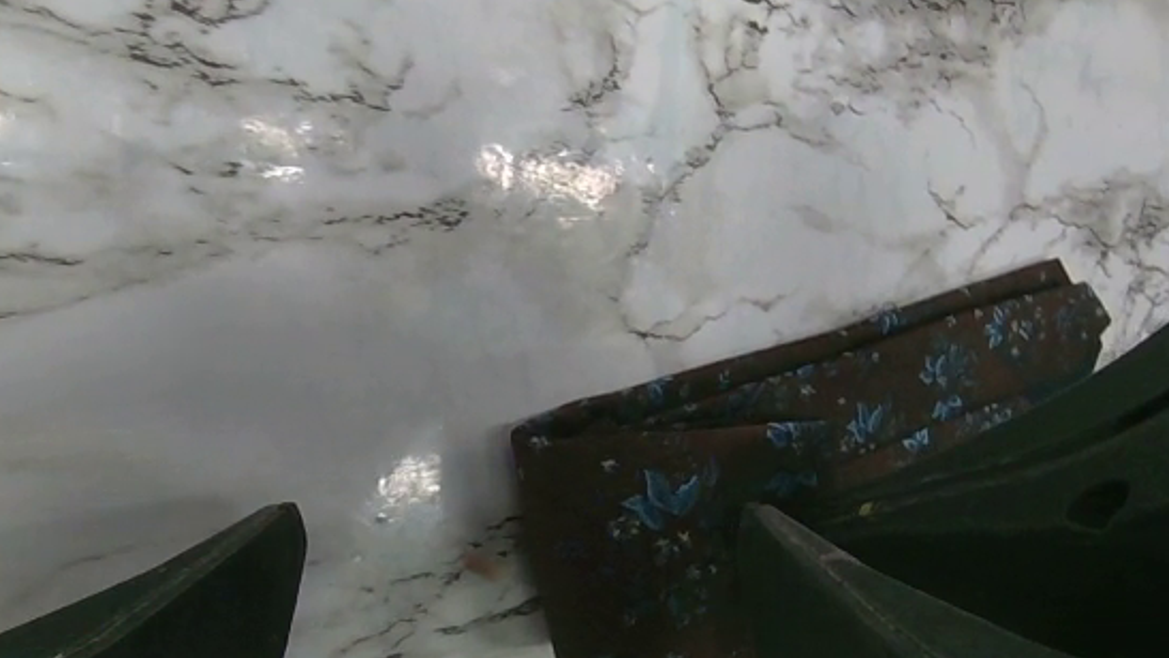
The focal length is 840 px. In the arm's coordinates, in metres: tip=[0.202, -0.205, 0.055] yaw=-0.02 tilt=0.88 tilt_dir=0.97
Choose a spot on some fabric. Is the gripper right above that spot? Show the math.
Fabric: pixel (637, 477)
Spot straight below the gripper: (412, 479)
Error right in the image ≈ 0.029 m
Error up in the image ≈ 0.005 m
Image right, in the arm's axes = (cos(yaw), sin(yaw)) = (cos(-0.02), sin(-0.02)) = (1.000, -0.020)
Image up, in the arm's axes = (-sin(yaw), cos(yaw)) = (0.020, 1.000)
Move = error right × image right + error up × image up = 0.029 × (1.000, -0.020) + 0.005 × (0.020, 1.000) = (0.029, 0.004) m
Goal = tip + move = (0.202, -0.205) + (0.029, 0.004) = (0.231, -0.201) m
Distance to move = √(0.029² + 0.004²) = 0.029 m
Lined up (within 0.02 m)? 0.029 ≥ 0.02, so no
